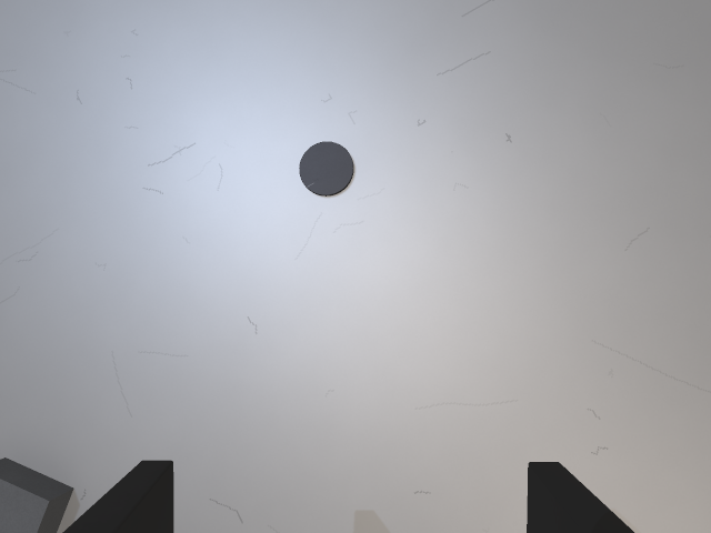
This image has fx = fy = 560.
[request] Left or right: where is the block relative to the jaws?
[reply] left
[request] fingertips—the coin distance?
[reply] 14.2 cm
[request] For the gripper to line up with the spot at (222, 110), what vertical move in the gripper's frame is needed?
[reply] up: 11.3 cm
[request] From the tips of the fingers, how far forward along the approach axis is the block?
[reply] 9.3 cm
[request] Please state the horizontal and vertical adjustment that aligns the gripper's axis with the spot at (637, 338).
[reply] right: 10.7 cm; up: 2.2 cm
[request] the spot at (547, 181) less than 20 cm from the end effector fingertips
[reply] yep
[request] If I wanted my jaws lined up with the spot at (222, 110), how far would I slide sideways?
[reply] left: 5.4 cm
